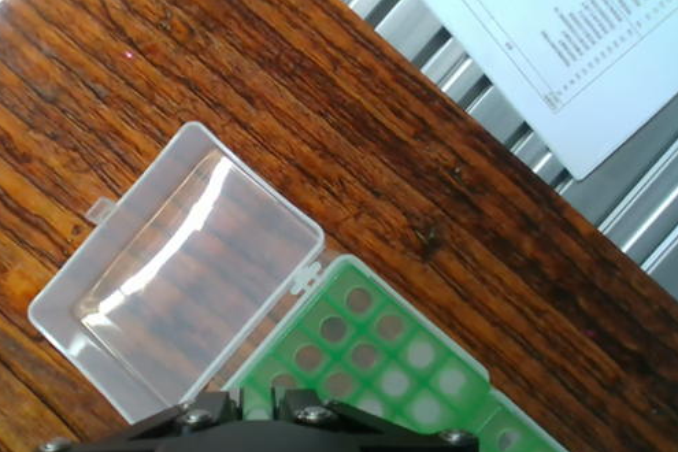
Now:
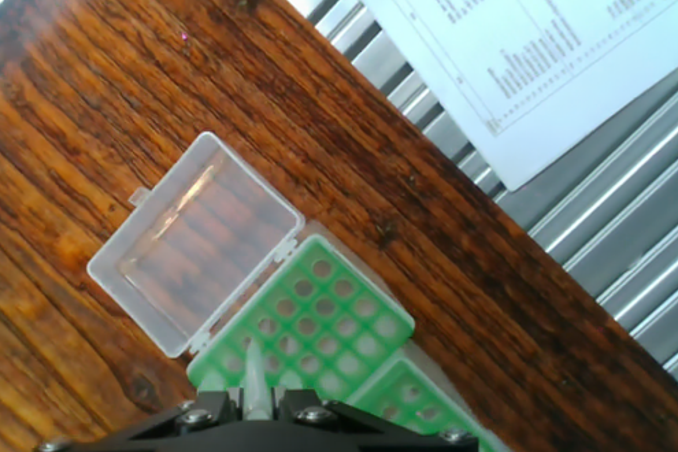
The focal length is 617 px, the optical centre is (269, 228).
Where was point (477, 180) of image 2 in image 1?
[536, 168]
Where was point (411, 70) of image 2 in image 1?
[449, 37]
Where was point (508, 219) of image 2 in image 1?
[577, 215]
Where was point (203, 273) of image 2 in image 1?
[201, 306]
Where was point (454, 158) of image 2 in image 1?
[507, 142]
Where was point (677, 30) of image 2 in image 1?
out of view
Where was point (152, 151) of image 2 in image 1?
[127, 153]
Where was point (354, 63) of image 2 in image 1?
[378, 30]
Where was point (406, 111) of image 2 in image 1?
[445, 87]
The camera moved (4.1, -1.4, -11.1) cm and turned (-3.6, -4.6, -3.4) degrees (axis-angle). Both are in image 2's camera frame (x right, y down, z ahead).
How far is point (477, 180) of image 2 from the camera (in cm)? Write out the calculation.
Match in image 1: (536, 168)
Lens distortion: small
With the camera's turn undone = (536, 168) rotated by (3.6, 4.6, 3.4) degrees = (604, 144)
Disparity in x = 604 - 477 = 127 px
Pixels from centre = 604 - 269 = 335 px
Depth = (focal length · move right - pixels from centre · move ahead) / disparity = (617 · 4.1 - 335 · (-11.1)) / 127 = (2529.7 - (-3718.5)) / 127 = 6248.2 / 127 = 49.2 cm
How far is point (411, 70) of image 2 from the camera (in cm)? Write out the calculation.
Match in image 1: (449, 37)
Lens distortion: small
With the camera's turn undone = (449, 37) rotated by (3.6, 4.6, 3.4) degrees = (522, 1)
Disparity in x = 522 - 411 = 111 px
Pixels from centre = 522 - 269 = 253 px
Depth = (focal length · move right - pixels from centre · move ahead) / disparity = (617 · 4.1 - 253 · (-11.1)) / 111 = (2529.7 - (-2808.3)) / 111 = 5338 / 111 = 48.1 cm
